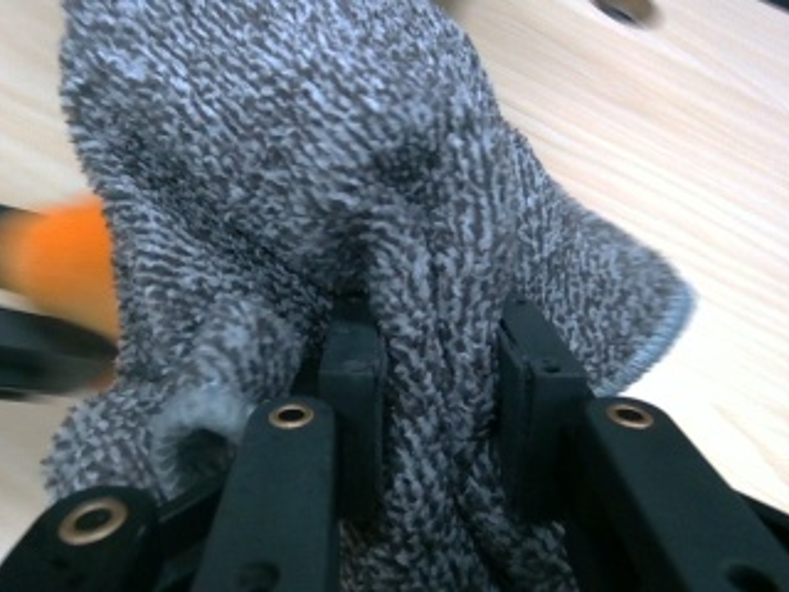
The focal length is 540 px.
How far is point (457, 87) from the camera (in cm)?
8.7
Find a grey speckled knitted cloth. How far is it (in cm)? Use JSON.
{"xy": [309, 166], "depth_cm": 8.2}
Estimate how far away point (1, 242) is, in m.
0.114
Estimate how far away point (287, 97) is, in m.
0.083
